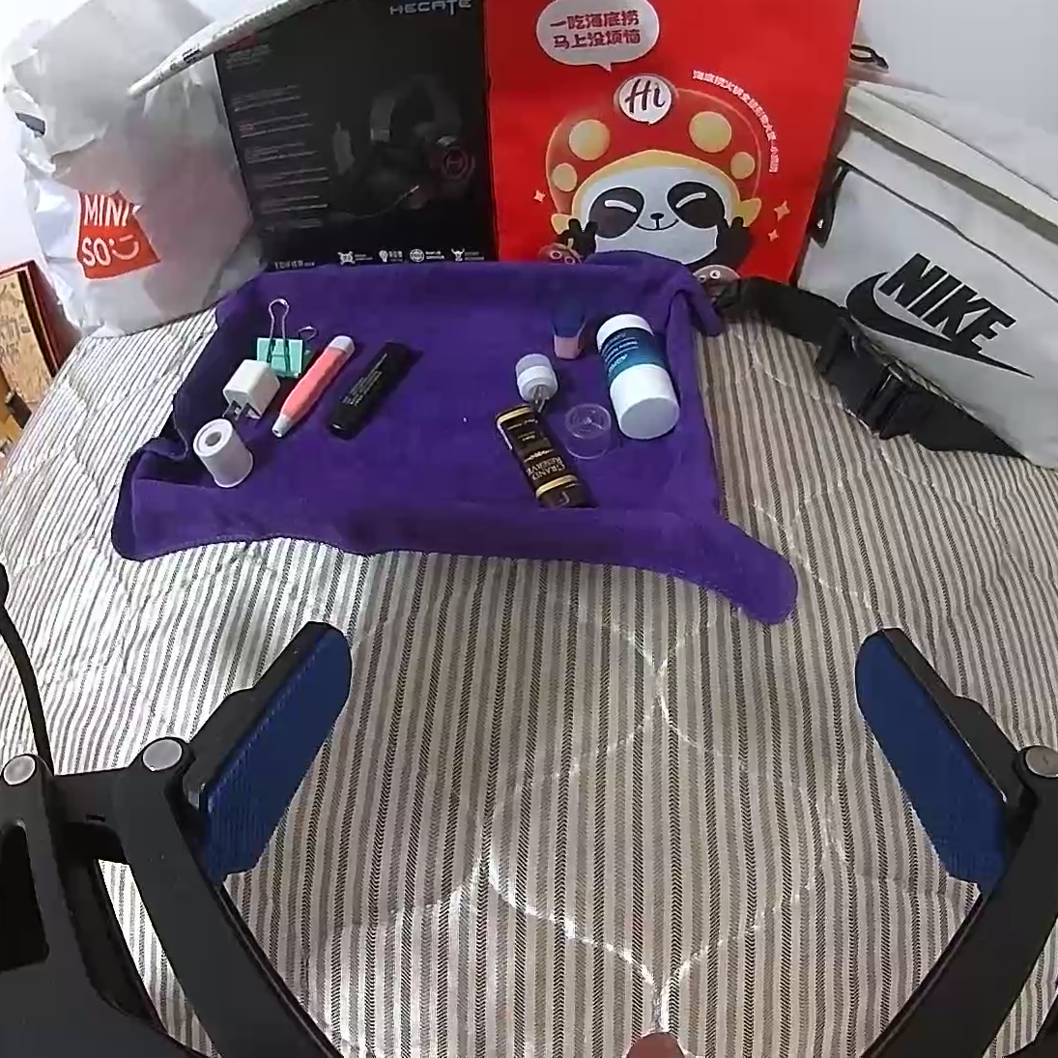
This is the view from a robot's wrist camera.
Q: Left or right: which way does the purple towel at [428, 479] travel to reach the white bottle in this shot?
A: Right
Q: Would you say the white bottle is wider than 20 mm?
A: Yes
